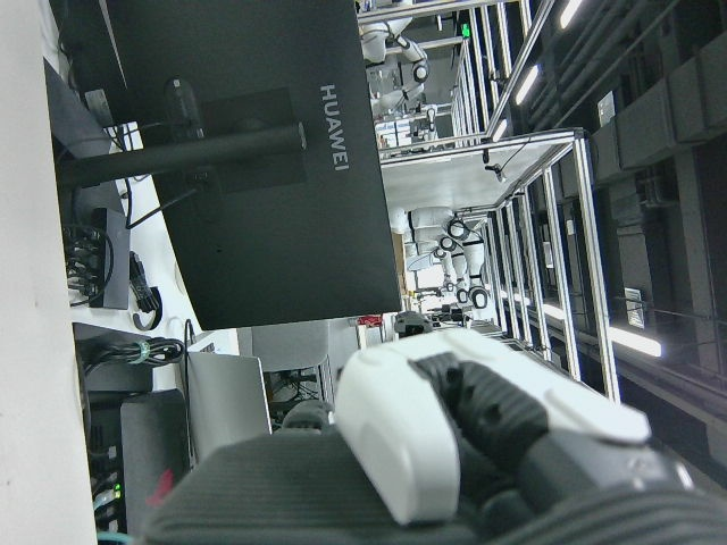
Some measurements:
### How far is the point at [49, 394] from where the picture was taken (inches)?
Roughly 20.8 inches from the viewpoint.

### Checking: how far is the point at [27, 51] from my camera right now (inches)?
I'd say 21.8 inches.

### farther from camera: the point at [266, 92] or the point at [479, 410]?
The point at [266, 92] is more distant.

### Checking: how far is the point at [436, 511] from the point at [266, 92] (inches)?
Just about 26.9 inches.

